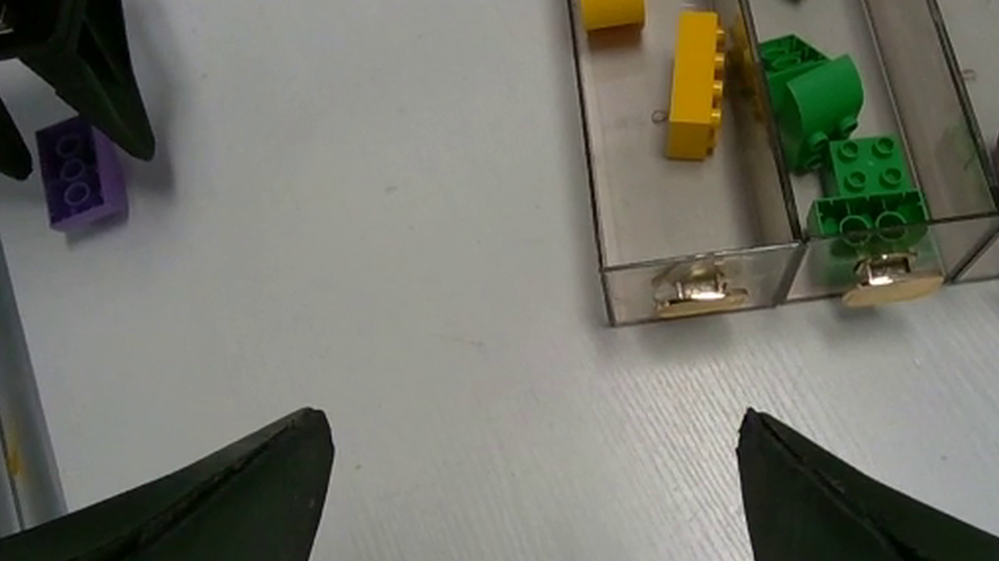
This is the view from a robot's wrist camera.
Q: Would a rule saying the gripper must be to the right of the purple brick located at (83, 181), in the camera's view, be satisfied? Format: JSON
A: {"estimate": "yes"}
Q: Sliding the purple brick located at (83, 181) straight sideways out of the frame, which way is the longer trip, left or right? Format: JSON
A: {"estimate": "right"}
